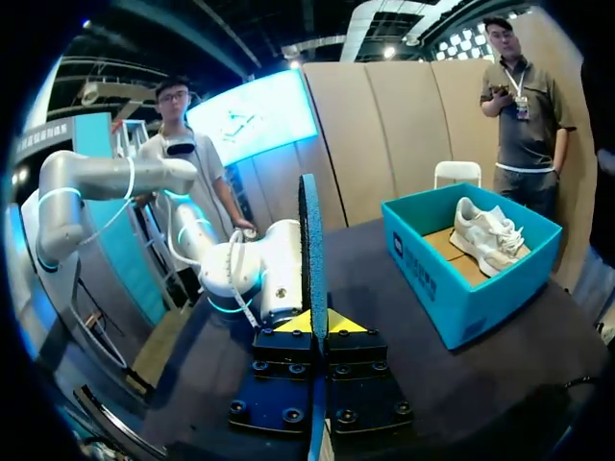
Input: Which is closer to where the photo was taken from, the spot at pixel (251, 172) or the spot at pixel (341, 110)?
Output: the spot at pixel (341, 110)
Input: hey which is further back, the spot at pixel (440, 138) or the spot at pixel (443, 299)
Output: the spot at pixel (440, 138)
Input: Is the spot at pixel (477, 187) or is the spot at pixel (233, 288) the farther one from the camera?
Output: the spot at pixel (477, 187)
Input: What depth would a depth sensor at the camera report for the spot at pixel (233, 76) in metres?
Output: roughly 3.69 metres
Input: Using depth, how far is the spot at pixel (341, 110) from the spot at pixel (233, 76) in metres?
Output: roughly 4.48 metres
